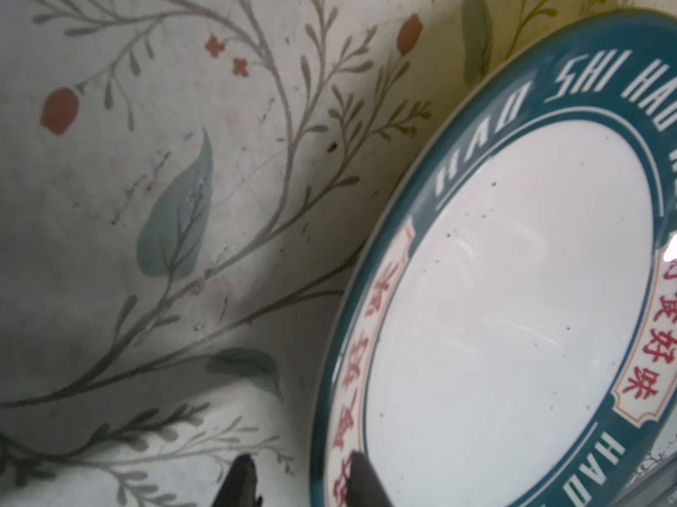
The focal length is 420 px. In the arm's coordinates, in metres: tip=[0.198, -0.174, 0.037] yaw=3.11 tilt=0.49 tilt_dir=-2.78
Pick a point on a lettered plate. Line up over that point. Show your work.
Lettered plate: pixel (525, 313)
Going straight down, the gripper lands at: (250, 407)
Error right in the picture ≈ 0.103 m
Error up in the picture ≈ 0.008 m
Picture right, in the arm's axes = (cos(yaw), sin(yaw)) = (cos(3.11), sin(3.11)) = (-1.000, 0.032)
Picture up, in the arm's axes = (-sin(yaw), cos(yaw)) = (-0.032, -1.000)
Move = error right × picture right + error up × picture up = 0.103 × (-1.000, 0.032) + 0.008 × (-0.032, -1.000) = (-0.103, -0.005) m
Goal = tip + move = (0.198, -0.174) + (-0.103, -0.005) = (0.095, -0.179) m
Length of the move = √((-0.103)² + (-0.005)²) = 0.103 m
Lined up before the move (within 0.02 m)? 0.103 ≥ 0.02, so no
